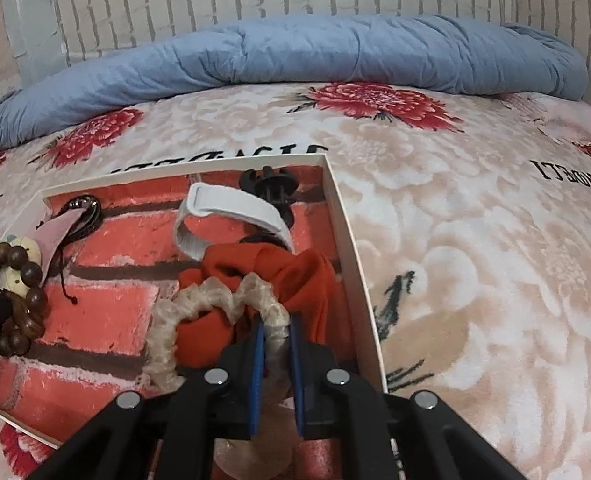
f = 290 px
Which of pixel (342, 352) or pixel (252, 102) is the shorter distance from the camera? pixel (342, 352)
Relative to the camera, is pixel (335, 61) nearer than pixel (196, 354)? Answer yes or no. No
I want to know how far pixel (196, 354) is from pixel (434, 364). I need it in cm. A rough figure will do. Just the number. 13
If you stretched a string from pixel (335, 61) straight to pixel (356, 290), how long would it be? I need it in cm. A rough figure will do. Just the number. 53
